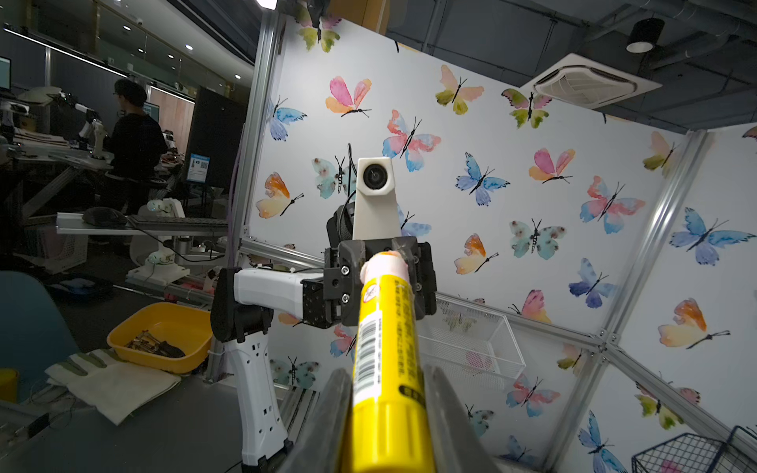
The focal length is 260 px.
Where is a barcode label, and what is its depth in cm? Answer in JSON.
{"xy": [366, 381], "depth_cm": 7.5}
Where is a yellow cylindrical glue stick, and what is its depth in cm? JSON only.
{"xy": [387, 431], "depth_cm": 6.3}
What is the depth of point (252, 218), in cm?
67.5
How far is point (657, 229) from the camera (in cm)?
66.2
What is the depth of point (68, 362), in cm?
65.0
